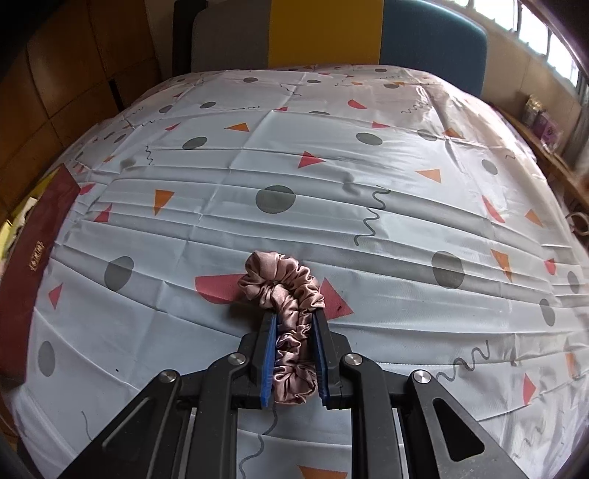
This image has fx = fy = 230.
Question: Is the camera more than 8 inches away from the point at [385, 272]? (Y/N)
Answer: N.

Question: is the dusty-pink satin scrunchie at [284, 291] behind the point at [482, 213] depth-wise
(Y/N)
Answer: N.

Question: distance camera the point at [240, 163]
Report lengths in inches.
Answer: 7.6

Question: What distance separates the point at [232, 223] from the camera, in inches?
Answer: 6.1

